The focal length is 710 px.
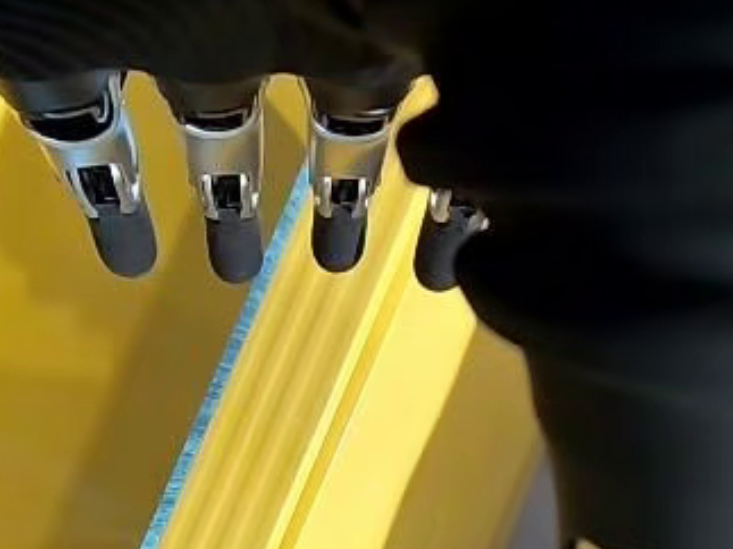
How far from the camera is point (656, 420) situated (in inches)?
2.23

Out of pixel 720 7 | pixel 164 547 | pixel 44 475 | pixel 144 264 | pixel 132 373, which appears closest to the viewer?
pixel 720 7

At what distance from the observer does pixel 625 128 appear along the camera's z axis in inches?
2.09

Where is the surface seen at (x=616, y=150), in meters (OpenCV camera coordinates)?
(0.017, -0.008, 0.054)

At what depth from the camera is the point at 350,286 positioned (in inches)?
8.58

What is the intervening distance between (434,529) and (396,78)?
25.3cm

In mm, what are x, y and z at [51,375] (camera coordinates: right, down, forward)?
(-248, 77, 532)

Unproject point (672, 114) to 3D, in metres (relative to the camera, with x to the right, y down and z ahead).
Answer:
(0.019, -0.010, 0.051)

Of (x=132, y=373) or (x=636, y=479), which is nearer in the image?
(x=636, y=479)

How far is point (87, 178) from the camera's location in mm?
138

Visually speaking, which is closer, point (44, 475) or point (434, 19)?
point (434, 19)

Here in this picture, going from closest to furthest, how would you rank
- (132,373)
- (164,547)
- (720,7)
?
(720,7) → (164,547) → (132,373)

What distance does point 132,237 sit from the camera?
0.515 ft

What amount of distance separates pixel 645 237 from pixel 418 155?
23 millimetres

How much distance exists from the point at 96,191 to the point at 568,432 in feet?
0.361

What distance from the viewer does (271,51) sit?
3.62 inches

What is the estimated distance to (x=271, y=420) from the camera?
209 millimetres

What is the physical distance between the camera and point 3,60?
0.322ft

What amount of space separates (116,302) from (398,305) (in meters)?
0.432

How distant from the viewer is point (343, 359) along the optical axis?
0.210 meters

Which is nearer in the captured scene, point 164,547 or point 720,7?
point 720,7

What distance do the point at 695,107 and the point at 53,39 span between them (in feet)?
0.246

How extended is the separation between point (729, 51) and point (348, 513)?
0.657ft
